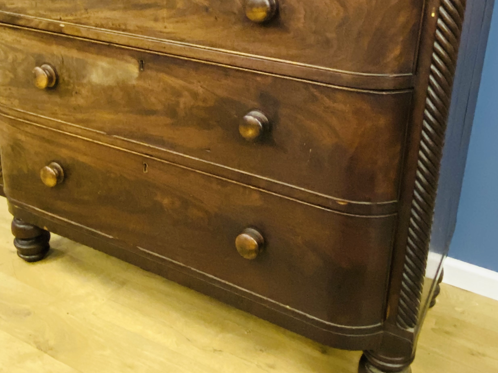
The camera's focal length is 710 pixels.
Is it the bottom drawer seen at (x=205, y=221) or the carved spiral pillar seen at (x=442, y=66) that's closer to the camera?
The carved spiral pillar
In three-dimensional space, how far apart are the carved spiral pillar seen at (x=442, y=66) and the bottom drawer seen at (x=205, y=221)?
613 mm
